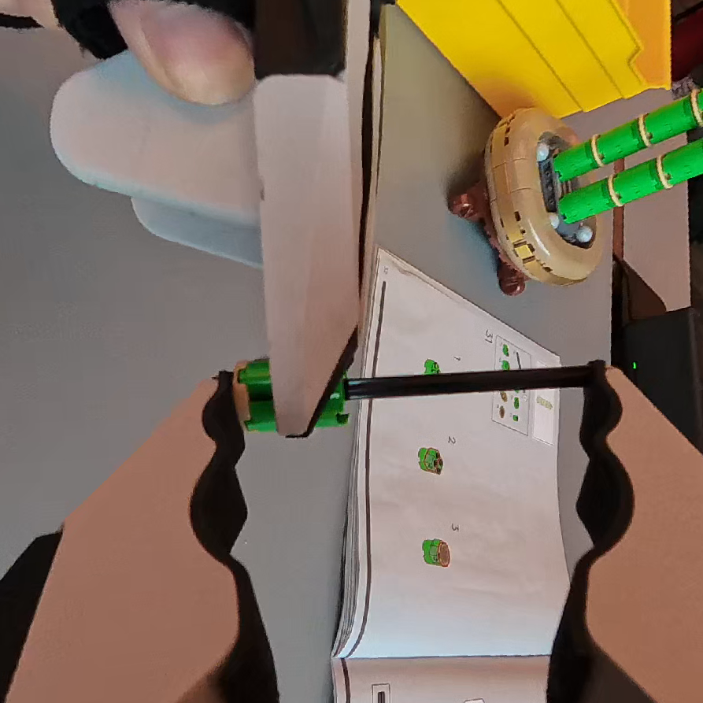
Q: Tell me the distance between the camera and the spot at (470, 527). Give it in centimeters. Digits only.
A: 32.2
Q: Depth estimate for the spot at (336, 121), please. Give it in centimeters. Digits only.
A: 11.4
Q: Is the spot at (338, 665) nearer the camera than the spot at (368, 423), or is it the reverse?
A: spot at (338, 665)
Q: How far back from the lens is the spot at (642, 175) in centimeters? Digits only.
A: 32.1
Q: Give an estimate of the distance between the spot at (338, 665) and the spot at (642, 175). Give it in centimeters. Digits only.
A: 27.7
Q: Depth estimate for the spot at (417, 404), please. Give it in centimeters. Digits only.
A: 32.1
Q: Estimate depth: the spot at (451, 567). Give it in centimeters. Digits only.
A: 30.0
